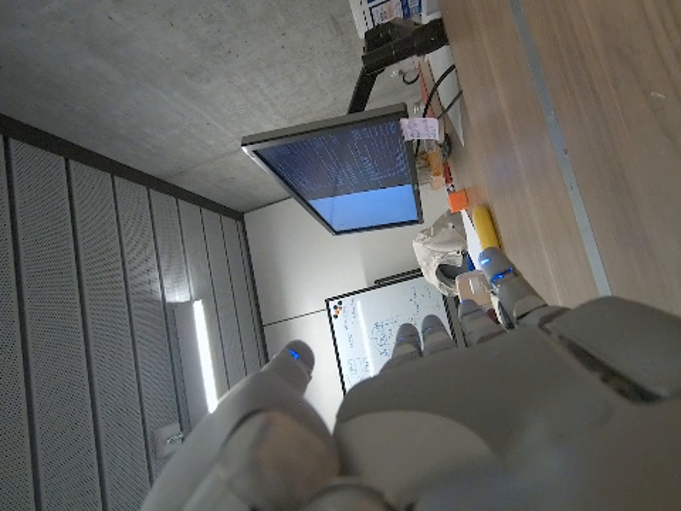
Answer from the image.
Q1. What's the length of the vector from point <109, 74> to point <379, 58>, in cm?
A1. 115.1 cm.

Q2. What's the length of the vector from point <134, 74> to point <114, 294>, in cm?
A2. 90.2 cm.

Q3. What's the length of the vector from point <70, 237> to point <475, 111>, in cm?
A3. 172.2 cm.

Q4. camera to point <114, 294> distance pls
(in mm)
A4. 1606 mm.

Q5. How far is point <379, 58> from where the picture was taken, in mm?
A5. 662 mm.

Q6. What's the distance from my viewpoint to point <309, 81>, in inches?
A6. 58.6 in.

